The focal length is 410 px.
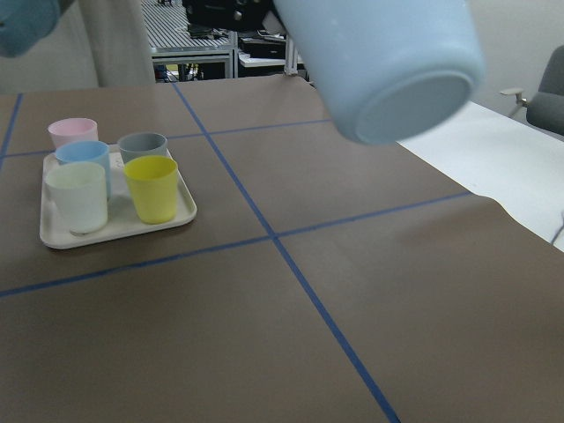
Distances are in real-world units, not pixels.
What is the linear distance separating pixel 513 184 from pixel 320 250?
68.0 centimetres

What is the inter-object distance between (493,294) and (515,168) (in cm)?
68.8

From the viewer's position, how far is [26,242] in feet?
1.875

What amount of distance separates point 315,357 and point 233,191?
360mm

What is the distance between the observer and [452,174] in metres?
1.041

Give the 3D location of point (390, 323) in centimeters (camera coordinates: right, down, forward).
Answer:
(12.7, 13.5, 48.2)

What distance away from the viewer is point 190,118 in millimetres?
991

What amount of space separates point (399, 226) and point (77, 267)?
1.559 feet

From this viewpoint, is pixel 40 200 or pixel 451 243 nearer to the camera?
pixel 451 243

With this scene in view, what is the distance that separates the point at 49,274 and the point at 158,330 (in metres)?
0.180

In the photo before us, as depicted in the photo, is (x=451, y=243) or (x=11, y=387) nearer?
(x=11, y=387)

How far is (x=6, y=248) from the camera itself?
56.0 cm

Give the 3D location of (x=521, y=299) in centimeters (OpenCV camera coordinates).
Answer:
(30.8, 11.5, 52.6)

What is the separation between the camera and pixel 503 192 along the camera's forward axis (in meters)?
0.976

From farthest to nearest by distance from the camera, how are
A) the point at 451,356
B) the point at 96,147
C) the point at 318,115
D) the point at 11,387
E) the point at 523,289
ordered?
1. the point at 318,115
2. the point at 96,147
3. the point at 523,289
4. the point at 451,356
5. the point at 11,387

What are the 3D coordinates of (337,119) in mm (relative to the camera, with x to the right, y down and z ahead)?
(40, -66, 295)

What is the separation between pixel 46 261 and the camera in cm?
54.2

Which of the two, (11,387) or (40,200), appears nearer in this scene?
(11,387)

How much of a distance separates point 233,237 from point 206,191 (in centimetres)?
14.3

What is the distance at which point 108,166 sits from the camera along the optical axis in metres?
0.649

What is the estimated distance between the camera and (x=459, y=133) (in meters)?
1.271

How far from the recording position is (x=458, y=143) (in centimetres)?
121.1

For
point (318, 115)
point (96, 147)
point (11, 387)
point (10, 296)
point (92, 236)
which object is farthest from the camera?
point (318, 115)
